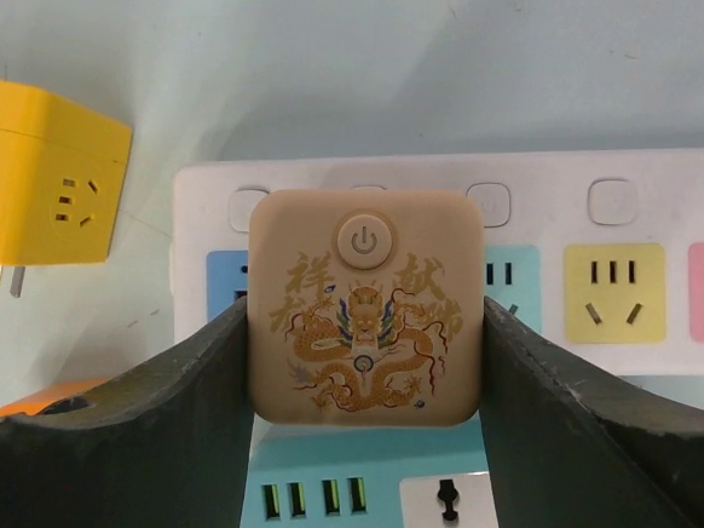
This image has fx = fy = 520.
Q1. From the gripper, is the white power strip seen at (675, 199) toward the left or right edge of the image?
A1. right

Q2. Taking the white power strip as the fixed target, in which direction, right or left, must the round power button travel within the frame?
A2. right

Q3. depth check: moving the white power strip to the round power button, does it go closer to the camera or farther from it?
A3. closer

